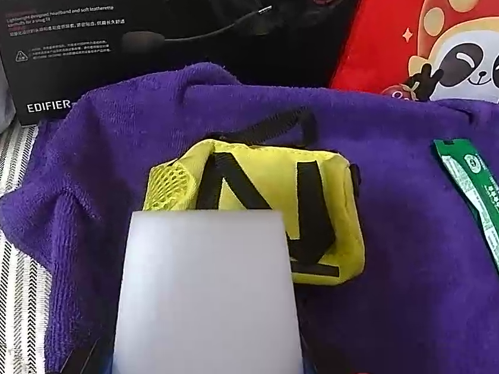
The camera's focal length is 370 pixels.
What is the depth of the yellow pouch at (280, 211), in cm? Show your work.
Real size: about 9.9 cm
Edges: (146, 190), (360, 225)
Size in the image = sqrt((360 - 146)^2 + (225 - 190)^2) = 217 px
Depth = focal length * real size / size in the image = 370 * 9.9 / 217 = 16.9 cm
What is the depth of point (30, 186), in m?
0.14
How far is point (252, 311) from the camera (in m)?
0.09
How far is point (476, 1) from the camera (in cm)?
15.7
